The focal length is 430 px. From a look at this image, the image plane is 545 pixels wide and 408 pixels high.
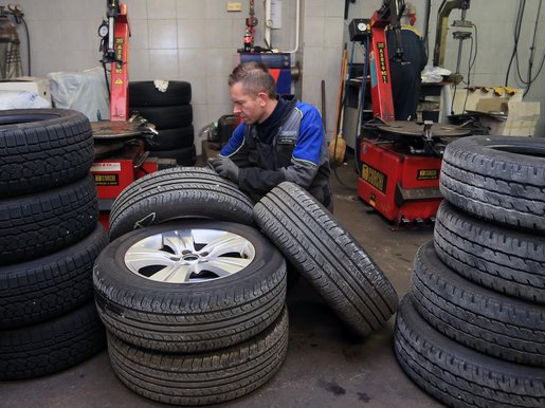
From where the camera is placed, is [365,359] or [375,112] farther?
[375,112]

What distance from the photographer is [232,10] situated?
17.4 feet

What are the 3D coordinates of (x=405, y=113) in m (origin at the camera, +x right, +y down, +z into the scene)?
(1.44, -0.97, 4.64)

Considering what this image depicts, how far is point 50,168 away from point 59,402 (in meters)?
0.86

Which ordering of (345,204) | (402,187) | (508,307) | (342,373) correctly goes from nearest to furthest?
(508,307)
(342,373)
(402,187)
(345,204)

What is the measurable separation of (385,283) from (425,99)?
4.12 metres

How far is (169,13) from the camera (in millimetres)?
5215

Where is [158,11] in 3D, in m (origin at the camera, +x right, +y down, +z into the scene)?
(-1.36, -2.29, 5.18)

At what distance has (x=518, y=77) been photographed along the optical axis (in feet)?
20.6

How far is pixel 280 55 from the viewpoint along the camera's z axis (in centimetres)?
495

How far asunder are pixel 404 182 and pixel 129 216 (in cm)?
212

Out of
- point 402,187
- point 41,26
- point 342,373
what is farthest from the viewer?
point 41,26

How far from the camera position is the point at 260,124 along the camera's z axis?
2400mm

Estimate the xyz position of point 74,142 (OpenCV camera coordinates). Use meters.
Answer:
(-0.77, -0.24, 1.70)

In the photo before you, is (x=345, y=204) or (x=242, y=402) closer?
(x=242, y=402)

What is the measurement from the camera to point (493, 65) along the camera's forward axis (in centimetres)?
617

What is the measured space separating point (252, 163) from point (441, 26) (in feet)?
13.7

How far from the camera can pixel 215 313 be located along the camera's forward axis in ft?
4.74

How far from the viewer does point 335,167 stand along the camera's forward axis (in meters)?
4.97

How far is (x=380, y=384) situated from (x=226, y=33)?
4.75 m

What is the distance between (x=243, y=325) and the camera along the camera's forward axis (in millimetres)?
1503

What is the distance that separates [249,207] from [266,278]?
0.56 m

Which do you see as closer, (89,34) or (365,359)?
(365,359)
